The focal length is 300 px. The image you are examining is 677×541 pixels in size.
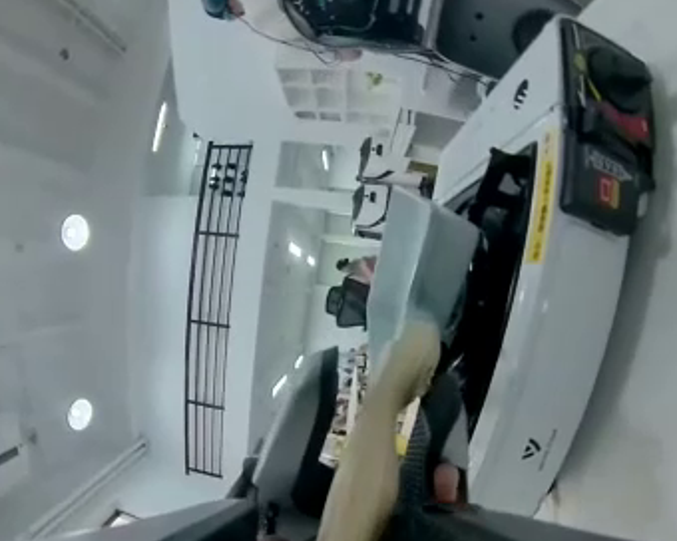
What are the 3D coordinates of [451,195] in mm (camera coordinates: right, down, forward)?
(127, -88, 342)

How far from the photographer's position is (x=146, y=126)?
479.3 centimetres

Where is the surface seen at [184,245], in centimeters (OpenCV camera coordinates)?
(-258.1, -51.0, 485.9)

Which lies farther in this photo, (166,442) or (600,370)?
(166,442)

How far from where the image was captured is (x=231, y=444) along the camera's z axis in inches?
180.34

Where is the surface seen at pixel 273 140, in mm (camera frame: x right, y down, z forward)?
(-931, -1964, 4479)

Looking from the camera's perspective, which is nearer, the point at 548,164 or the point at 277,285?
the point at 548,164

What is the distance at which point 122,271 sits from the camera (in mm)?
4612

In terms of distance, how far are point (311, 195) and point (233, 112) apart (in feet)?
5.50

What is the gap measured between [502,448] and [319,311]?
5.24m

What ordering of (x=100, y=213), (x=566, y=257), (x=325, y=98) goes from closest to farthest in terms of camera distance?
1. (x=566, y=257)
2. (x=325, y=98)
3. (x=100, y=213)

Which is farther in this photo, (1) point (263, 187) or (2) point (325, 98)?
(1) point (263, 187)

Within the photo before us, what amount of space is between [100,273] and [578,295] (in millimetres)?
5616

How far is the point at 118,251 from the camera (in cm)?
451.7

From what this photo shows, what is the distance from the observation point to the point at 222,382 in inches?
183.98

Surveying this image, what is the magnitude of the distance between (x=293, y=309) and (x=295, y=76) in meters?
3.62

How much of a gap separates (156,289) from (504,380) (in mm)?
5687

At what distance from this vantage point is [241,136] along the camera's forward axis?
434.2cm

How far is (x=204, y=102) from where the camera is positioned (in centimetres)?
353.1

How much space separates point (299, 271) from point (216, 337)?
1.84 metres

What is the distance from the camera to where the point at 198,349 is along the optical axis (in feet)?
15.54

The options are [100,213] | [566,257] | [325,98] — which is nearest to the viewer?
[566,257]

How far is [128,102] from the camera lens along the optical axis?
4.35m
